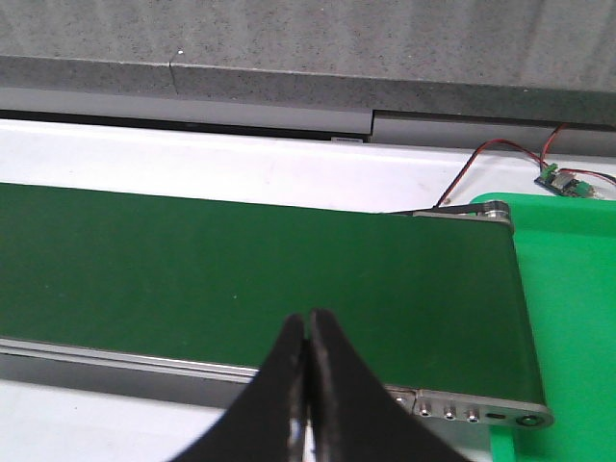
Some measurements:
The point at 344,165 sits 54 cm from the camera.
Seen from the camera, the point at 284,271 lies at a depth of 35 cm.
The direct distance between the point at 203,72 and the point at 615,179 works out to 45 cm.
From the lens, the point at 81,438 is about 34 cm away.
